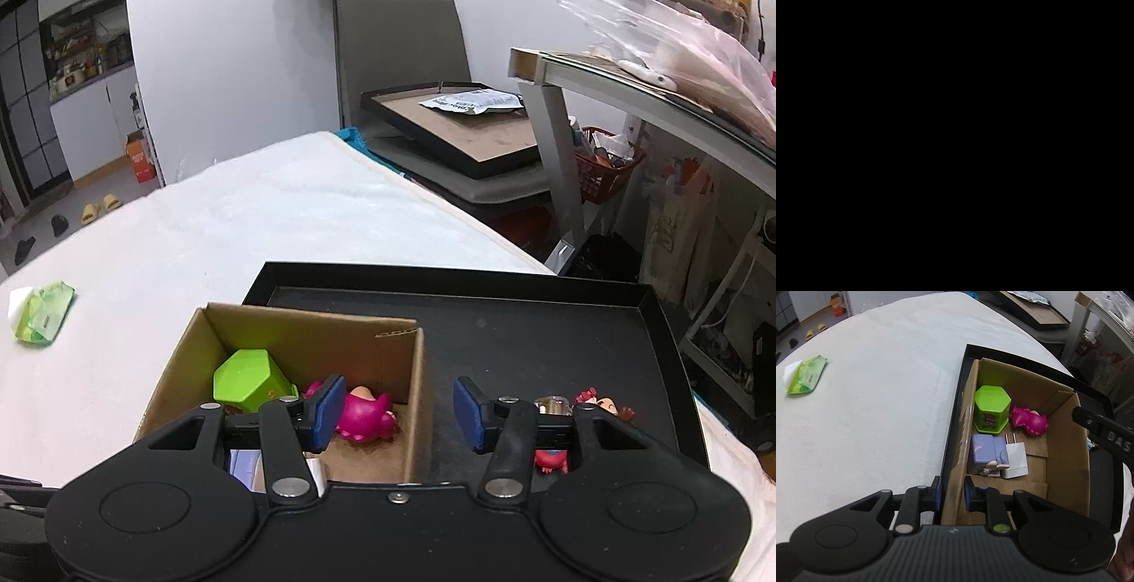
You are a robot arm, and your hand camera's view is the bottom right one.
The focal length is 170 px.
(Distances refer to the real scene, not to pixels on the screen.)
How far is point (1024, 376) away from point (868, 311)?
55.6 centimetres

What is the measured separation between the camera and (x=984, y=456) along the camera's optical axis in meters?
0.181

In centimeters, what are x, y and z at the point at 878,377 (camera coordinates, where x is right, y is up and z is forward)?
(-13.5, 11.4, 26.7)

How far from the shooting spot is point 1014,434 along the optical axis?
23.2 cm

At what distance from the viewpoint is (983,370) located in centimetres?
18.4

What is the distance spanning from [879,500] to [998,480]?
0.514ft

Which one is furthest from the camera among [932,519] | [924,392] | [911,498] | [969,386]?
[924,392]

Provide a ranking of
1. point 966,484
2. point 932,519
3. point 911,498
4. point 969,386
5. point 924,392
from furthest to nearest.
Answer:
point 924,392, point 932,519, point 969,386, point 966,484, point 911,498

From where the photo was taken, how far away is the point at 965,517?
0.175 m

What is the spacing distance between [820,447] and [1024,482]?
31.4 centimetres

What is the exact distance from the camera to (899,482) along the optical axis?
20.2 cm

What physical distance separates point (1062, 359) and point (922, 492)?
2.397ft

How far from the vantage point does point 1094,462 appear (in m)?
0.245

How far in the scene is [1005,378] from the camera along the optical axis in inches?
7.42

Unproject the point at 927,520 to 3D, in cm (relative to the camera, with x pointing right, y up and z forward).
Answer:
(-3.1, -9.9, 18.8)

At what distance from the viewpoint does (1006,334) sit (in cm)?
35.8

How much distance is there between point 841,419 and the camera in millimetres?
228

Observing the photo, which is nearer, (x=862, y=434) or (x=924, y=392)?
(x=862, y=434)

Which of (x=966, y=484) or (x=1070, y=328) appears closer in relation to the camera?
(x=966, y=484)

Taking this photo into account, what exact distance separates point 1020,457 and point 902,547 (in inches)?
7.41

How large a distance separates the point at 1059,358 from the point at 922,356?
615 millimetres

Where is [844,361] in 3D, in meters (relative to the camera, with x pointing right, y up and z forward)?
(-0.240, 0.174, 0.282)

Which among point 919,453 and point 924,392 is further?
point 924,392
